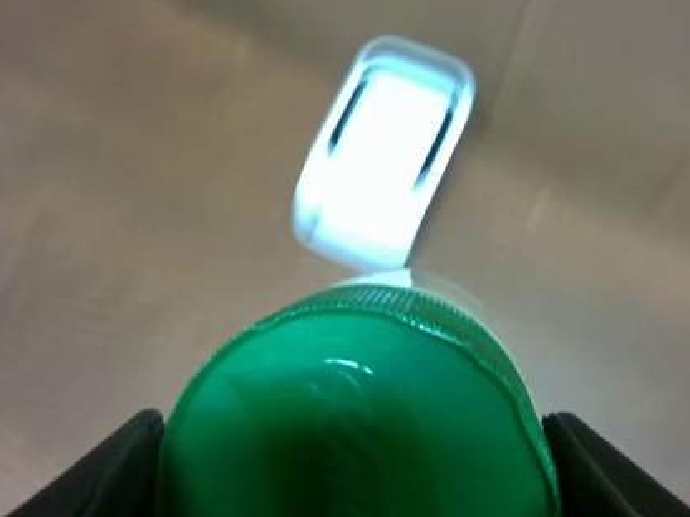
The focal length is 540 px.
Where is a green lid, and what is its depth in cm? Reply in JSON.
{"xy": [355, 430], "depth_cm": 7.9}
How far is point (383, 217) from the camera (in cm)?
35.3
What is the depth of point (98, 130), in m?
0.460
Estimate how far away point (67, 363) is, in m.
0.362
